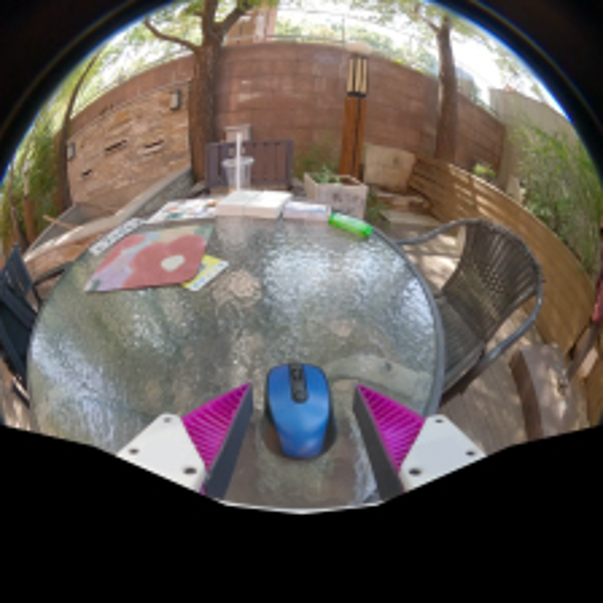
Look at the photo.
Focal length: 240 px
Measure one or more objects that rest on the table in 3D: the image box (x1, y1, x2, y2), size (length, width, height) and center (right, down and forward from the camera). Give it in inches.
1. blue computer mouse: [264, 363, 334, 460], [3.2, 2.1, 1.4], [-0.1, 3.6, 7.1] in

